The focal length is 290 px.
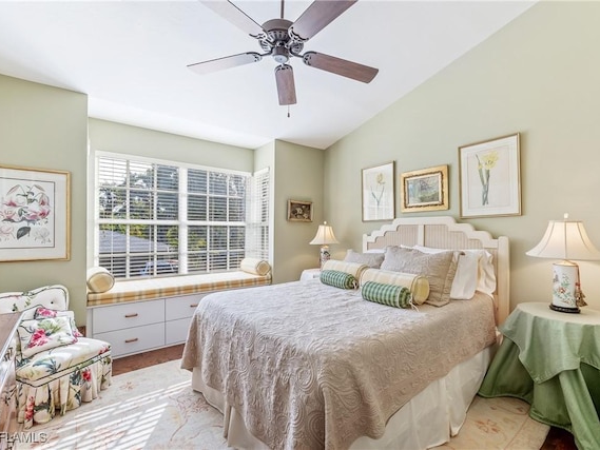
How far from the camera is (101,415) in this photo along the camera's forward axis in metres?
2.07

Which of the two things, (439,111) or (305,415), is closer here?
(305,415)

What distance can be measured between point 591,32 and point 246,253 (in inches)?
175

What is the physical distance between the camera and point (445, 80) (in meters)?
2.94

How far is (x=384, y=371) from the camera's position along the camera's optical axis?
144 centimetres

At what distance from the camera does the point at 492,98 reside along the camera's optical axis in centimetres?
260

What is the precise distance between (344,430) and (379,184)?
114 inches

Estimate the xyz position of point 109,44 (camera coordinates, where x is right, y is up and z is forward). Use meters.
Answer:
(-1.50, 1.42, 2.35)

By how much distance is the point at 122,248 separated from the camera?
3.68 m

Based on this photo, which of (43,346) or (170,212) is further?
(170,212)

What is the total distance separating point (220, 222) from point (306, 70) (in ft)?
8.40

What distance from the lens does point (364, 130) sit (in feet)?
12.7

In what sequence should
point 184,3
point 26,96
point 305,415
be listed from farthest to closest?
point 26,96 > point 184,3 > point 305,415

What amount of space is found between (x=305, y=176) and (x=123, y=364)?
3.11m

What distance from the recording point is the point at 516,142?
2.43 meters

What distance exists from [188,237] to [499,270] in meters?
3.73

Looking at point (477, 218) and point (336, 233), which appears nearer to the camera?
point (477, 218)

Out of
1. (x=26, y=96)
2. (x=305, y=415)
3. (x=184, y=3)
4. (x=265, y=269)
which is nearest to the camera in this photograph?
(x=305, y=415)

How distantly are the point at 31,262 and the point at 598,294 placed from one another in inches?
182

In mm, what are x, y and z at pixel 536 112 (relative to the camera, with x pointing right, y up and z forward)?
(1971, 940, 2333)

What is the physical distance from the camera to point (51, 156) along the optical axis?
2.75 metres

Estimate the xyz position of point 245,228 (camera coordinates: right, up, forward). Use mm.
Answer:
(-876, -51, 4719)

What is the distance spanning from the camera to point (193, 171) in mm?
4205
